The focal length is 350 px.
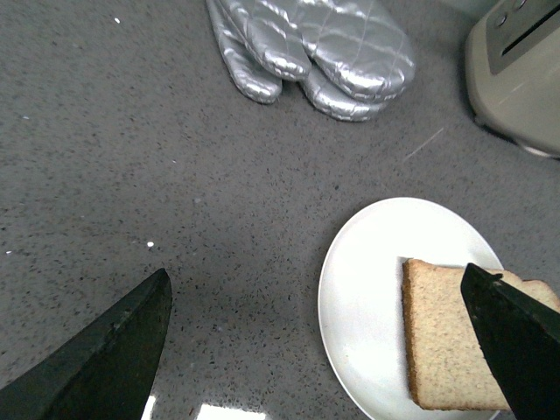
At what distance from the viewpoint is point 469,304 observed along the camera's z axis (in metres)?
0.096

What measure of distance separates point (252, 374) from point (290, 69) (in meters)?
0.230

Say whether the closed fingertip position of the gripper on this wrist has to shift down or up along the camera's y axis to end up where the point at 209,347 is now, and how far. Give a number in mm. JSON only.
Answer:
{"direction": "down", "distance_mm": 71}

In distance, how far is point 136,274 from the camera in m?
0.236

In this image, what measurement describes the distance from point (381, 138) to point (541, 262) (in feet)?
0.665

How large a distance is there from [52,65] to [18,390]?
0.285 metres

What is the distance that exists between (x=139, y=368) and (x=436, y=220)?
29.5cm

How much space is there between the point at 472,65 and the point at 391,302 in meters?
0.279

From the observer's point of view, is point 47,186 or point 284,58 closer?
point 47,186

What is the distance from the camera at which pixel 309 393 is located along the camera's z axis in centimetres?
24.3

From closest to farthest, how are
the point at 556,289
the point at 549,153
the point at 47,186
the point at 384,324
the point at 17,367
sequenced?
the point at 17,367
the point at 47,186
the point at 384,324
the point at 556,289
the point at 549,153

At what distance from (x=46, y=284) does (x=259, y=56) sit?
0.223 m

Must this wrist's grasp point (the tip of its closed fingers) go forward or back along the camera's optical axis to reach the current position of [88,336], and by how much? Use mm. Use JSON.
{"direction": "back", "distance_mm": 30}

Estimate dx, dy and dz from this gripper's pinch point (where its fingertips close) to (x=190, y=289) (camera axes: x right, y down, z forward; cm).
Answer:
(-7.2, 3.3, 14.1)

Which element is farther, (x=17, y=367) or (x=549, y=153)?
(x=549, y=153)

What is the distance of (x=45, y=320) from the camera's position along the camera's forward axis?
21.2cm

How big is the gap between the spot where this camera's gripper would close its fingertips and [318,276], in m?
0.175

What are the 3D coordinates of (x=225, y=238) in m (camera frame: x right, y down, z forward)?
(-0.041, 0.017, 0.261)

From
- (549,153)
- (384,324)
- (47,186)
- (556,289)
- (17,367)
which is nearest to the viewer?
(17,367)

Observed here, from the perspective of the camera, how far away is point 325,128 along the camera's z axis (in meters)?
0.326

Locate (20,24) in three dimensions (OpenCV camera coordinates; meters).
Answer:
(-0.202, -0.148, 0.270)

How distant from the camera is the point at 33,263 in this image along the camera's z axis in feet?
0.720

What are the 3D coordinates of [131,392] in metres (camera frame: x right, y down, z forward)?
(-0.034, 0.040, 0.079)

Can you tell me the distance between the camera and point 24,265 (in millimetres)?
218

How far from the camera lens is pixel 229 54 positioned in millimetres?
304

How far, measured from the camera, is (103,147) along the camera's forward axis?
0.257 metres

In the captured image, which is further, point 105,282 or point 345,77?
point 345,77
